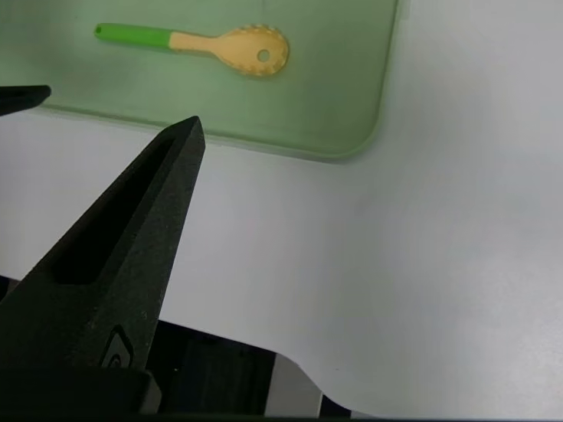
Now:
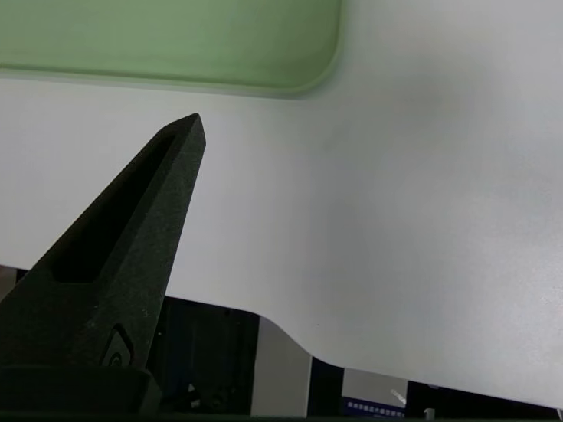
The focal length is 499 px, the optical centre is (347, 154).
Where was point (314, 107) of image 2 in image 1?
[350, 172]
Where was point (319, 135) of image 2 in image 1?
[352, 197]
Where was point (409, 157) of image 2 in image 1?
[430, 224]
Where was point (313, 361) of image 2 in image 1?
[323, 402]
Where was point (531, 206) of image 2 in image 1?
[536, 277]
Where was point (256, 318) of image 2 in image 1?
[272, 360]
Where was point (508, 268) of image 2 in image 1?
[512, 331]
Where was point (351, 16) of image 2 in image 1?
[389, 97]
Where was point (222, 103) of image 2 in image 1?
[268, 161]
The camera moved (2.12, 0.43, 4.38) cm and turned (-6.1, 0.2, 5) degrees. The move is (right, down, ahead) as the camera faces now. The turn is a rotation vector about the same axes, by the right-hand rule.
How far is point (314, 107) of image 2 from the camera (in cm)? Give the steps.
Same point in image 1: (350, 172)
Lens distortion: small
Without the rotation = (350, 172) rotated by (6.1, -0.2, -5) degrees = (348, 119)
Disparity in x = 348 - 314 = 34 px
Pixels from centre = 348 - 347 = 1 px
Depth = (focal length × move right - pixels from centre × move ahead) / disparity = (499 × 2.12 - 1 × 4.38) / 34 = (1057.88 - 4.38) / 34 = 1053.5 / 34 = 31.0 cm
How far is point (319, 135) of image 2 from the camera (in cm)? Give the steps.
Same point in image 1: (352, 197)
Lens distortion: small
Without the rotation = (352, 197) rotated by (6.1, -0.2, -5) degrees = (352, 143)
Disparity in x = 352 - 319 = 33 px
Pixels from centre = 352 - 347 = 5 px
Depth = (focal length × move right - pixels from centre × move ahead) / disparity = (499 × 2.12 - 5 × 4.38) / 33 = (1057.88 - 21.9) / 33 = 1035.98 / 33 = 31.4 cm
